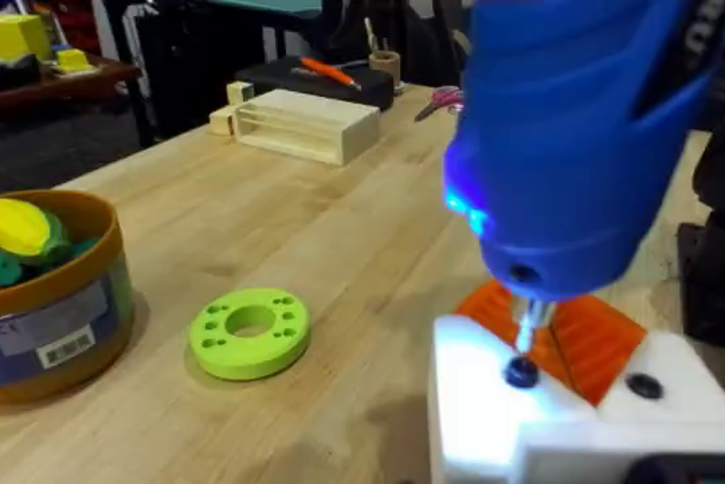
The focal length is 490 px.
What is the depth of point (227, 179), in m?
0.62
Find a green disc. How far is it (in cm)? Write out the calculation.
Location: (249, 334)
Endpoints: (189, 334), (308, 334)
Size in pixels = 308 - 189 = 119 px
True size ≈ 8.6 cm
Distance = focal length × true size / size in pixels = 490 × 8.6 / 119 = 35.4 cm
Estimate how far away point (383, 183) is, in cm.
63.5
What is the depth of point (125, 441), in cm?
30.9
